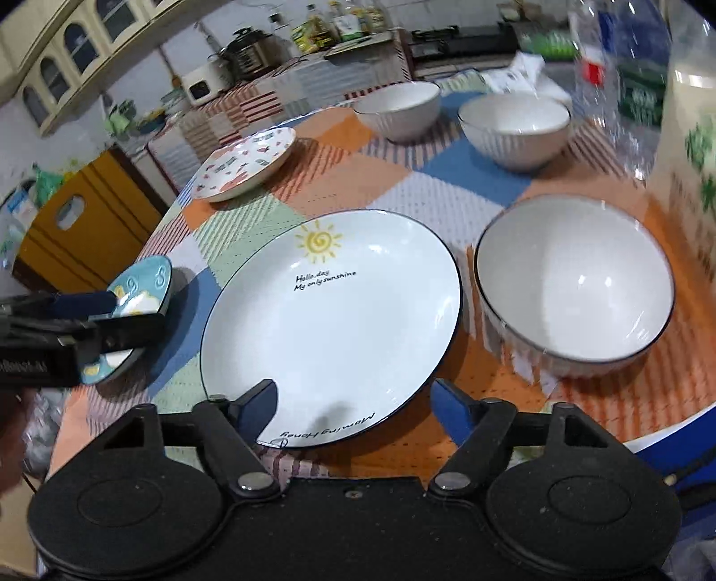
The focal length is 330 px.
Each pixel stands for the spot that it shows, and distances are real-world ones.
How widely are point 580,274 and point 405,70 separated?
1.26m

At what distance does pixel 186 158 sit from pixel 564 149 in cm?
168.6

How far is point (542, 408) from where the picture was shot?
0.543ft

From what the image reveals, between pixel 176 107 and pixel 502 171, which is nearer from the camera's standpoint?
pixel 502 171

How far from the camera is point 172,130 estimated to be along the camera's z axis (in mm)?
1300

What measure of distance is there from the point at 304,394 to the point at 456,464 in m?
0.17

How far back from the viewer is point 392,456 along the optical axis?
0.593ft

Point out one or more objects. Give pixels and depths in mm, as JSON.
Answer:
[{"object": "yellow wooden chair", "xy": [85, 223], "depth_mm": 552}]

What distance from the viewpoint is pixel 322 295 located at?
10.67 inches

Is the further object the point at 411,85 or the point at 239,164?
the point at 239,164

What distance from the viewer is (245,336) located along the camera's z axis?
26.7 centimetres

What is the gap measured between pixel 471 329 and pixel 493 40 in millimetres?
1384

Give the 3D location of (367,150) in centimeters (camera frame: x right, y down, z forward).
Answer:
(1.9, -21.7, 41.7)

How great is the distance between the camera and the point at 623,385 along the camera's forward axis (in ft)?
0.49

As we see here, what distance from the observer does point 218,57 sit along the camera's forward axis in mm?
1248

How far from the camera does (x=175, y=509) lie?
1.73 inches

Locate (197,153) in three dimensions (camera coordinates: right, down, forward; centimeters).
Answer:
(-78.3, -78.8, 141.5)

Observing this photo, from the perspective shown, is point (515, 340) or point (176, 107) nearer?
point (515, 340)
